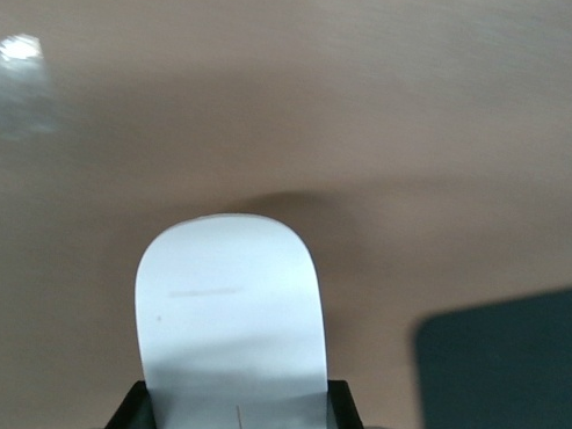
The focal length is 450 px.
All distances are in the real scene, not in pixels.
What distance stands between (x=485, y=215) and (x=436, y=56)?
0.203 feet

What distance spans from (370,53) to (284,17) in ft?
0.101

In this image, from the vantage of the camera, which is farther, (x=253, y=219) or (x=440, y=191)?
(x=440, y=191)

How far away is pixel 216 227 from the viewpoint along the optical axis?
142mm

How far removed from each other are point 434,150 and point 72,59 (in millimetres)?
128

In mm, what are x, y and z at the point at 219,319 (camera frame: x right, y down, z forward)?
(-21, 34, 144)

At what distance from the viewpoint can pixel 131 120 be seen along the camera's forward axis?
0.506ft

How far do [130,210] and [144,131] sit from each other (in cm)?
3.0

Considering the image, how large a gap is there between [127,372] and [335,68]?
146 millimetres

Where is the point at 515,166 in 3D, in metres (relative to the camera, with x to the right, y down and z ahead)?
(0.084, -0.017, 0.168)

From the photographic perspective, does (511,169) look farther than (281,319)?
Yes

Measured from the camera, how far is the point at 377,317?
0.604 ft

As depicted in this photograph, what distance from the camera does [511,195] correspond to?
17.1 centimetres

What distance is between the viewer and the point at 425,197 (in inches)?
6.67

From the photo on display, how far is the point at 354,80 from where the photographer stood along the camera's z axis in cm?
15.5

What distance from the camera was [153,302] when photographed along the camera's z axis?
0.141 metres

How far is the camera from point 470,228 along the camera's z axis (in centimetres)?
17.4

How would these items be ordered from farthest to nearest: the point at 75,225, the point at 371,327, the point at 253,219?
the point at 371,327
the point at 75,225
the point at 253,219

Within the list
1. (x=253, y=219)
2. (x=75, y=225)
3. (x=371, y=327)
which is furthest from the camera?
(x=371, y=327)

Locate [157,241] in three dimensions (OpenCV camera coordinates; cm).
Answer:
(-4.1, 0.9, 14.0)

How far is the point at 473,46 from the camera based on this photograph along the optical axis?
15.4 cm

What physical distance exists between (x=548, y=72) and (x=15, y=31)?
17.8cm

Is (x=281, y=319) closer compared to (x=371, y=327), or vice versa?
(x=281, y=319)
